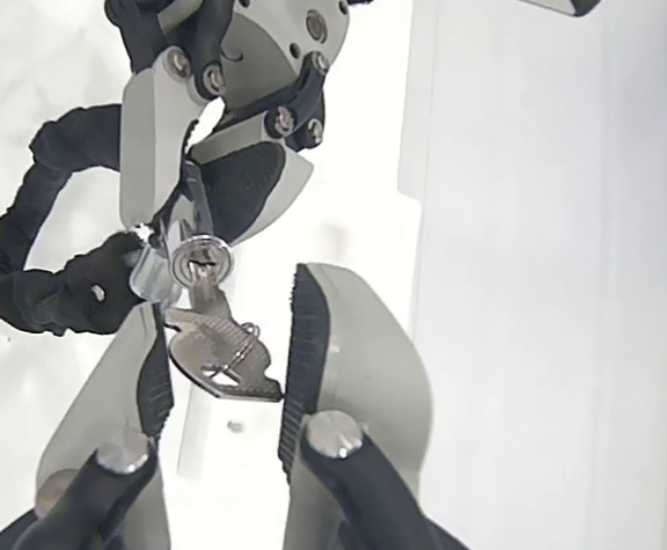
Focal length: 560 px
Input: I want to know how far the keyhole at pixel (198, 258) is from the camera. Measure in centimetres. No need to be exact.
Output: 16
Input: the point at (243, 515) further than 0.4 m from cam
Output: yes
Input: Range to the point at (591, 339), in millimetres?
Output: 2003
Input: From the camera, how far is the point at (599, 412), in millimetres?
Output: 2017
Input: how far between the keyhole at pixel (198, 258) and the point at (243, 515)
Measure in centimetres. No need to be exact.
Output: 40
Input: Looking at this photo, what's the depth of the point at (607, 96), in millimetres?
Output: 2176
